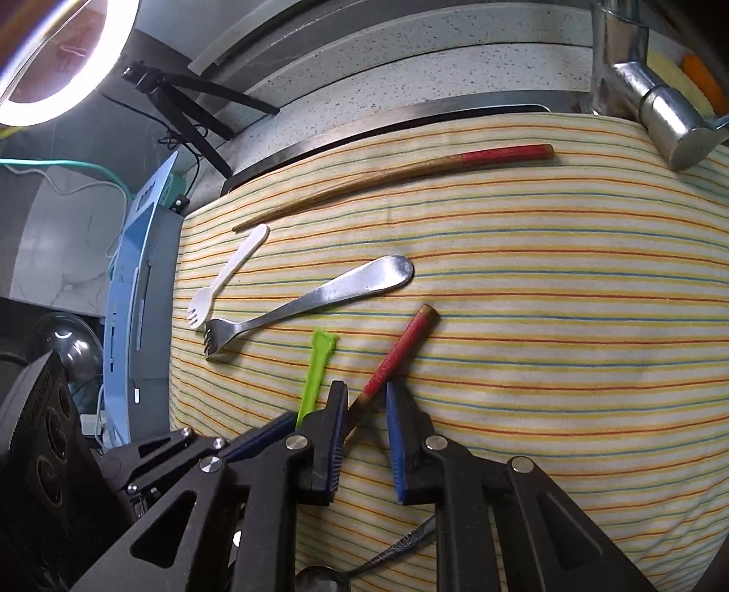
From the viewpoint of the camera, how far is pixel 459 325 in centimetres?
11.3

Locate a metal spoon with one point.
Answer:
[365, 565]

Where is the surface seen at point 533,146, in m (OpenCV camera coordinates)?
(0.078, -0.080, 0.098)

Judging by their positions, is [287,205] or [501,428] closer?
[501,428]

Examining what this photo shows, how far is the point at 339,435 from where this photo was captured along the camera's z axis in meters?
0.09

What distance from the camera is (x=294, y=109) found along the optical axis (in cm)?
26.2

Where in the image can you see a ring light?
(55,59)

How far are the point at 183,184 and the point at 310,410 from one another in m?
0.46

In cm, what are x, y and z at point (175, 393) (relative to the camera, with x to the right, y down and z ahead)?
(-18.1, 7.3, 21.5)

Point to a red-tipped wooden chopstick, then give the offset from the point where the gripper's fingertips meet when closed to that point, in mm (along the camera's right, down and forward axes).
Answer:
(401, 351), offset (14, -22, -10)

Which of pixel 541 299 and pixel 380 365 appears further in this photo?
pixel 380 365

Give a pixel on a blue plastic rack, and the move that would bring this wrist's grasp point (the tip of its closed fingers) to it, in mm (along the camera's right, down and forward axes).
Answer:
(132,292), offset (-222, -60, 68)

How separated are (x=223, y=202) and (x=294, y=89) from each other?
0.18 meters

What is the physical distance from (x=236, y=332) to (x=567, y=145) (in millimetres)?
222

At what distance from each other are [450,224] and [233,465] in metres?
0.13

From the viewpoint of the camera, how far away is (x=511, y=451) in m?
0.09

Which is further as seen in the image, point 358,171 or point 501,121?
point 358,171

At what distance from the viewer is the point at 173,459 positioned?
0.365 feet

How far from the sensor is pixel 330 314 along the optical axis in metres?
0.15

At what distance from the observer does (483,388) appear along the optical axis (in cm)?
10.4

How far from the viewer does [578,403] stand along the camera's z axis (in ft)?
0.27
